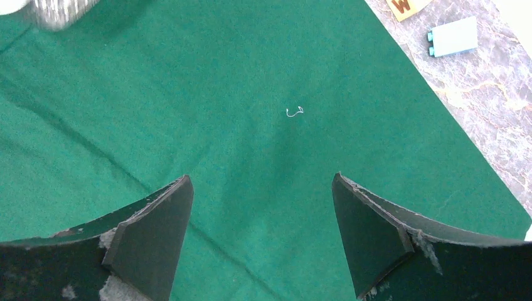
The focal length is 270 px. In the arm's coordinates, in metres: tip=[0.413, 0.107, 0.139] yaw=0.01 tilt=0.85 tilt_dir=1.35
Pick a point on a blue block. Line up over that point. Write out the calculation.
Blue block: pixel (453, 36)
Going straight down, the gripper lands at: (232, 160)
Error right in the picture ≈ 0.239 m
Error up in the picture ≈ 0.132 m
Picture right, in the arm's axes = (cos(yaw), sin(yaw)) = (cos(0.01), sin(0.01)) = (1.000, 0.010)
Picture up, in the arm's axes = (-sin(yaw), cos(yaw)) = (-0.010, 1.000)
Move = error right × picture right + error up × picture up = 0.239 × (1.000, 0.010) + 0.132 × (-0.010, 1.000) = (0.238, 0.134) m
New position = tip + move = (0.413, 0.107) + (0.238, 0.134) = (0.651, 0.241) m
Length of the move = √(0.238² + 0.134²) = 0.273 m
Lined up to begin with (within 0.02 m)? 0.273 ≥ 0.02, so no
